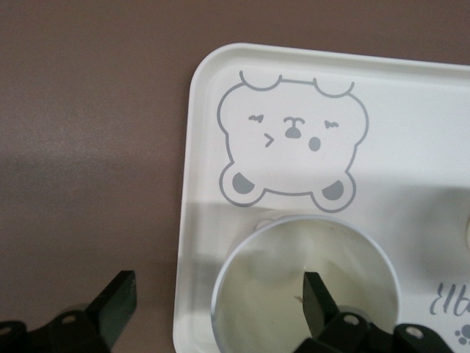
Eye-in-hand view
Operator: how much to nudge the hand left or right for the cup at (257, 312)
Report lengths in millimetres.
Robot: right 23
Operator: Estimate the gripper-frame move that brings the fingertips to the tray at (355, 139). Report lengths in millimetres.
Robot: right 91, up 87 and forward 39
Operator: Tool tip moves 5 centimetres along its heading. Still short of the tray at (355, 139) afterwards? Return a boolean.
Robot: false
